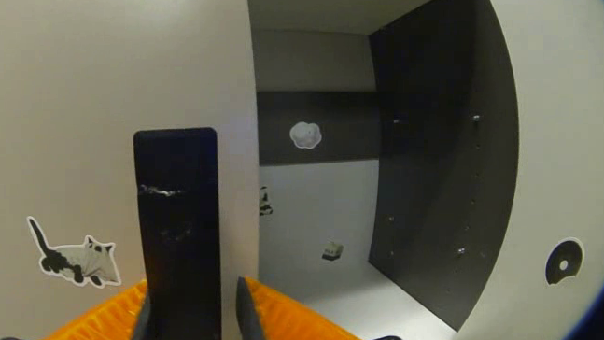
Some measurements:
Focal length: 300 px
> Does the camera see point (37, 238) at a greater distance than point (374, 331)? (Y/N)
N
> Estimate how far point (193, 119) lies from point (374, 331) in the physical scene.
35.1 centimeters
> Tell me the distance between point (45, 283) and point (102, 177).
9.1 centimeters
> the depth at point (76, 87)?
10.9 centimeters
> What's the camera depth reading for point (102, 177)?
12.0 centimeters
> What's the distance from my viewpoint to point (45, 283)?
11.5 centimeters
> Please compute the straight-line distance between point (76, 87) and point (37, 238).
9.9 centimeters
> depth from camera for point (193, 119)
12.9 centimeters
